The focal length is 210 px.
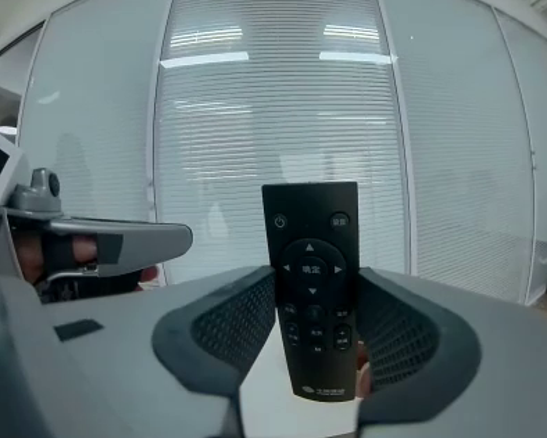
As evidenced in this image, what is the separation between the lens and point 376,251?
826 millimetres

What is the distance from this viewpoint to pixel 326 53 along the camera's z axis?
0.686 meters

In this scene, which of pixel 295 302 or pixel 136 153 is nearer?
pixel 295 302

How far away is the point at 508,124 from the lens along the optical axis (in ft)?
2.100

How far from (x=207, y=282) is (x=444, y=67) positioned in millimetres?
1265

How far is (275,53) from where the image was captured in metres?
0.704

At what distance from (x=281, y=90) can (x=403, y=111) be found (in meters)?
0.538

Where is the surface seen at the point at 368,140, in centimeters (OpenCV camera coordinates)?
(38.1, -31.0, 74.4)

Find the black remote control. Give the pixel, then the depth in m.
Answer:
(314, 287), 0.110 m

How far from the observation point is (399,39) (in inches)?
24.90

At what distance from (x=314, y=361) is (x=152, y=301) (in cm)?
9.9

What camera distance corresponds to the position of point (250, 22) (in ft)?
2.240

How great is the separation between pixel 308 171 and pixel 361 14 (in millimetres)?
827

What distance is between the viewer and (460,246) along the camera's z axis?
79.0 cm

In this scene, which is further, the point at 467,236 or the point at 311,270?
the point at 467,236

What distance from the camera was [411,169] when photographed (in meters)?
0.736

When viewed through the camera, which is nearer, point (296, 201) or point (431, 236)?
point (296, 201)

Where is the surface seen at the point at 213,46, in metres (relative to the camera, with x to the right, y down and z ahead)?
(-0.301, -0.714, 0.716)
